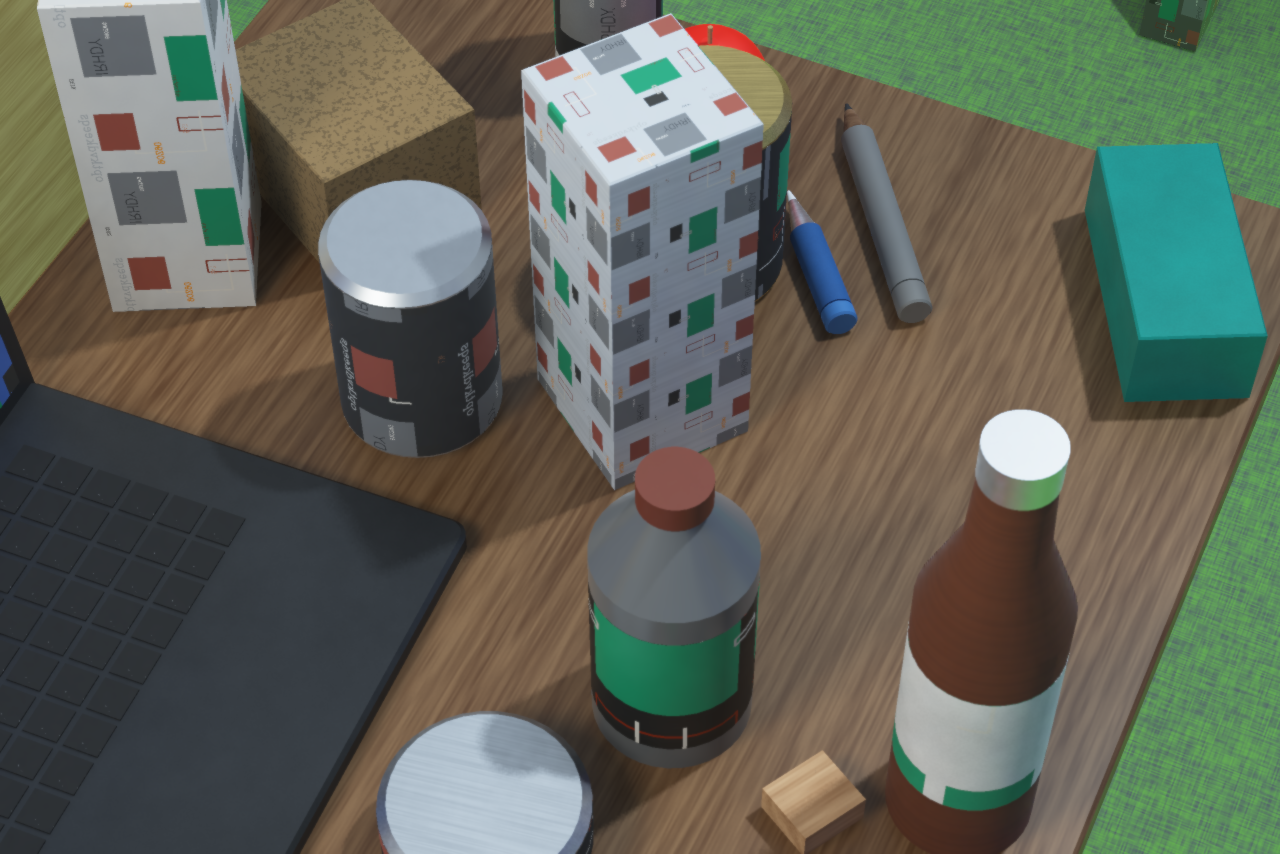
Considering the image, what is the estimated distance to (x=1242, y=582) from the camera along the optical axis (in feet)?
7.35

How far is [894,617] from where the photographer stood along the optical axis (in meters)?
1.08

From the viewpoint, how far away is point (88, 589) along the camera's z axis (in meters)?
1.07

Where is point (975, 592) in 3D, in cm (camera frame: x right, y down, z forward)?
(11.8, 5.8, 88.4)

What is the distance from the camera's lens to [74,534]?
109.2cm

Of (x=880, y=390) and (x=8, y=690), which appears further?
(x=880, y=390)

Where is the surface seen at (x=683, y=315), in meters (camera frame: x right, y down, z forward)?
(0.018, -0.047, 1.054)

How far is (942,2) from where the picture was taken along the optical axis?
272.0cm

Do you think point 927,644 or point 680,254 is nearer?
point 927,644

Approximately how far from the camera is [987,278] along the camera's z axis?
1201 mm

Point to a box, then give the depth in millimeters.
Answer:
[349, 116], 1171 millimeters

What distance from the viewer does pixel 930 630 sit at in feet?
2.97

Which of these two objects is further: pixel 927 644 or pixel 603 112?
pixel 603 112

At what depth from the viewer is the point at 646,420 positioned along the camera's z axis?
1.09 metres

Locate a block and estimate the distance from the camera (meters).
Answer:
(813, 803), 1.005 meters

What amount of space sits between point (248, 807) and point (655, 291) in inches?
10.47

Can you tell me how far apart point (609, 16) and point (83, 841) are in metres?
0.48

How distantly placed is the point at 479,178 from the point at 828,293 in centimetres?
19.1

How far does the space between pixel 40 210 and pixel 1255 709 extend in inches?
44.08
